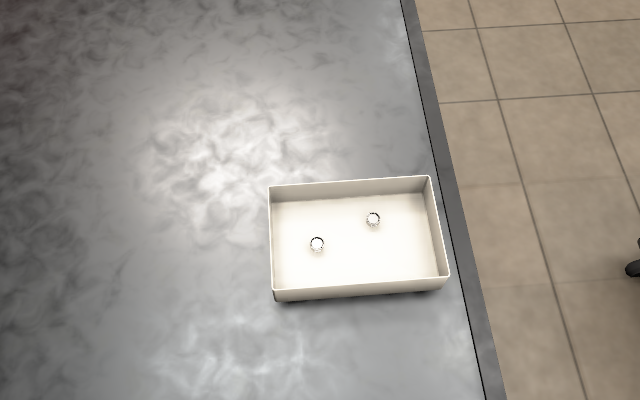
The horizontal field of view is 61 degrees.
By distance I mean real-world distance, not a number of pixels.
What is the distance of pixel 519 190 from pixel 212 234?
153.4 centimetres

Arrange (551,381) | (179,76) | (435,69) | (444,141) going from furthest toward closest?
1. (435,69)
2. (551,381)
3. (179,76)
4. (444,141)

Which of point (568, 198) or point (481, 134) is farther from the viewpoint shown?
point (481, 134)

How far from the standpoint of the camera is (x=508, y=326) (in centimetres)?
202.7

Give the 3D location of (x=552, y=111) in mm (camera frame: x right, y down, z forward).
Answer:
(1066, -406, 2497)

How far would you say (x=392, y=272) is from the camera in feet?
3.864

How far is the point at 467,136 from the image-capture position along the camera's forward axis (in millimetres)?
2428

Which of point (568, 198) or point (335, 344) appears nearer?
point (335, 344)

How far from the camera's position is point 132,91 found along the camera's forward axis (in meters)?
1.409

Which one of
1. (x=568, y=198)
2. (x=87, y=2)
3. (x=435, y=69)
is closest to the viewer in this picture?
(x=87, y=2)

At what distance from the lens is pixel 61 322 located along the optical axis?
1124 millimetres

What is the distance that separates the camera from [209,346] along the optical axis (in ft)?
3.621

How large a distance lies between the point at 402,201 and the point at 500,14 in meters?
1.941

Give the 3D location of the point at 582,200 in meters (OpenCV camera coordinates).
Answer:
(1.099, 0.002, 2.280)

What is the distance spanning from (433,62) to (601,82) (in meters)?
0.794

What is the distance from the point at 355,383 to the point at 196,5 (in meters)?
1.121

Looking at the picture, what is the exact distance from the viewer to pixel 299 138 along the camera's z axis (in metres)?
1.344

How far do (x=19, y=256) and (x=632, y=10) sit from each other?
9.818ft

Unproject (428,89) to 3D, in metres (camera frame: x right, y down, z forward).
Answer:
(0.280, -0.285, 1.406)

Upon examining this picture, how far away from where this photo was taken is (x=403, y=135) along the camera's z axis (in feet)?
4.430

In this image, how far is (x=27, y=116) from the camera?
1369 mm

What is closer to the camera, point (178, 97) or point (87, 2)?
point (178, 97)

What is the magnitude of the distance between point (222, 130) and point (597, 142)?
182.1cm
